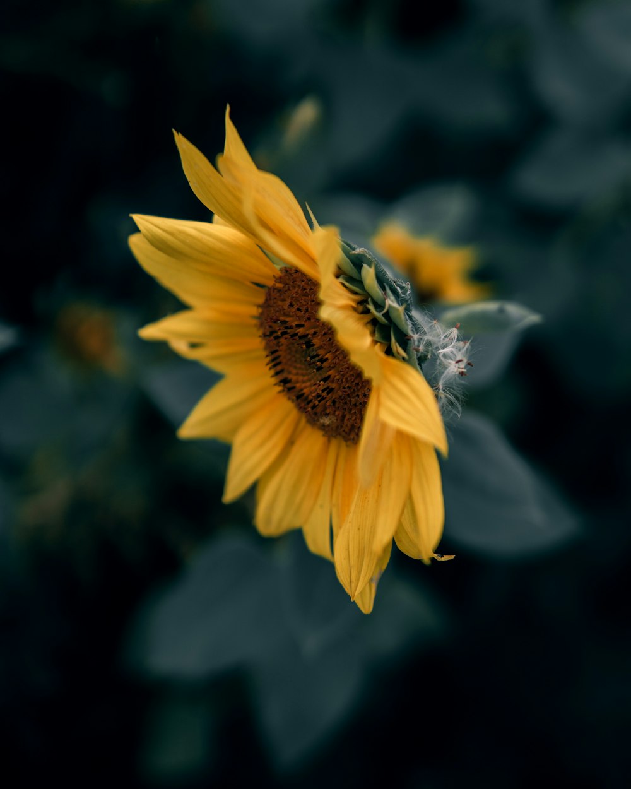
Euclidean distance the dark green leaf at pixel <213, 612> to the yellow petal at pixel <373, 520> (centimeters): 15
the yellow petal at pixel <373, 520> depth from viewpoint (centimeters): 28
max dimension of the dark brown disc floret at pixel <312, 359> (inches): 2
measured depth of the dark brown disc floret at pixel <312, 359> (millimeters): 314
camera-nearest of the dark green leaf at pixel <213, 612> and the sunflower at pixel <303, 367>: sunflower
